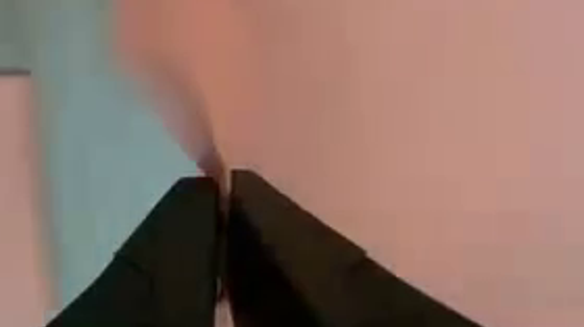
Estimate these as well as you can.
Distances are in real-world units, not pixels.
Q: Judging from the image, how far is the spot at pixel (x=516, y=175) from the spot at pixel (x=401, y=246)?
A: ~4.4 centimeters
Q: The spot at pixel (x=28, y=42) or the spot at pixel (x=487, y=200): which one is farther away from the camera?
A: the spot at pixel (x=487, y=200)
Q: Does the spot at pixel (x=55, y=117) lie beyond 31 centimeters of the camera? Yes or no?
A: no
Q: Measured from the camera, is the spot at pixel (x=516, y=175) farther than the spot at pixel (x=265, y=80)? Yes or no?
A: yes
Q: Work out how far the spot at pixel (x=28, y=42) is from the spot at pixel (x=55, y=117).
A: ~2.4 centimeters
